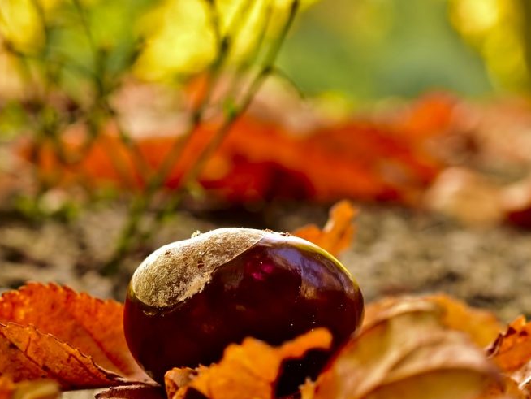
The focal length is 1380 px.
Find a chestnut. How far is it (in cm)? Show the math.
Pixel: (238, 300)
Opposite edges: (124, 308), (360, 292)
Apparent size = √((360 - 124)² + (308 - 292)²) = 237 px
Actual size ≈ 3.0 cm
Depth = focal length · actual size / apparent size = 1380 · 3.0 / 237 = 17.5 cm
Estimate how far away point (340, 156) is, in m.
0.462
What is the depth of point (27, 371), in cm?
17.9
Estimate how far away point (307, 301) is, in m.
0.175
